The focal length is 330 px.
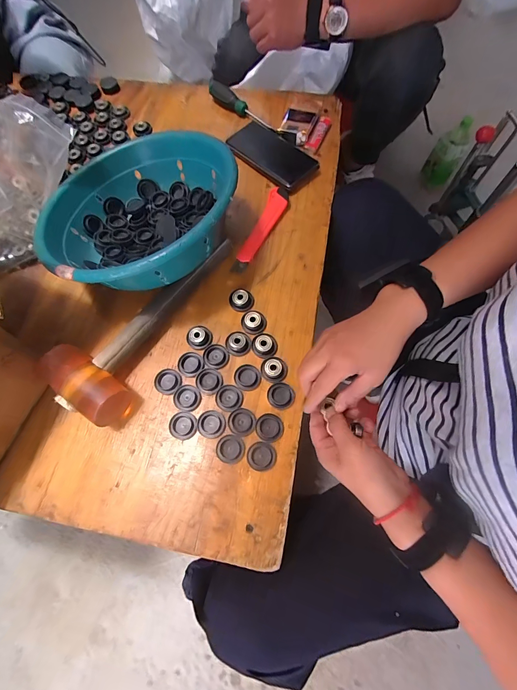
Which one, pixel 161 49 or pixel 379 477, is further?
pixel 161 49

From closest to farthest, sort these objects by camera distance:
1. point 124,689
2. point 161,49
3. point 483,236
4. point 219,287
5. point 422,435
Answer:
point 483,236
point 422,435
point 219,287
point 124,689
point 161,49

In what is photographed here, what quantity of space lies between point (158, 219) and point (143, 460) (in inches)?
13.37

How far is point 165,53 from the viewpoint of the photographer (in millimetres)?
880

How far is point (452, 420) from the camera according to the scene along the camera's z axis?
1.230 ft

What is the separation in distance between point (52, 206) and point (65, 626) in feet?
2.904

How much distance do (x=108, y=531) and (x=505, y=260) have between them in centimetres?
49.6

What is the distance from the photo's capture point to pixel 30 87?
68.7 cm

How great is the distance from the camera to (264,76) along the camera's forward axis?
742mm

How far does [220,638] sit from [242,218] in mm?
542

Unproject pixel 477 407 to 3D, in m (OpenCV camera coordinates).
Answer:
(0.164, 0.047, 0.248)

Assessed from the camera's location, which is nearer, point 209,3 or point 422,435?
point 422,435

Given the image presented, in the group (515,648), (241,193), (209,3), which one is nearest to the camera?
(515,648)

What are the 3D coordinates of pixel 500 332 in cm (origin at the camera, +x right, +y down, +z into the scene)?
(18.2, -0.9, 24.8)

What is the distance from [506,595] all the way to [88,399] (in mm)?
423

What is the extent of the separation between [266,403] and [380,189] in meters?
0.391

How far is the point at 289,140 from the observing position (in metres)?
0.562

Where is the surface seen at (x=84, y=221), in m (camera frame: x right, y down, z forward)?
(-0.255, -0.181, 0.484)

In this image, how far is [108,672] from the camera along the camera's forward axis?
70.6 centimetres

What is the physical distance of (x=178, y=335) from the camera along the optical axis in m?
0.448

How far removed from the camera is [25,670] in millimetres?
700

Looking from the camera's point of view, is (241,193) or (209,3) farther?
(209,3)

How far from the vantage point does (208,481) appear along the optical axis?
380 millimetres
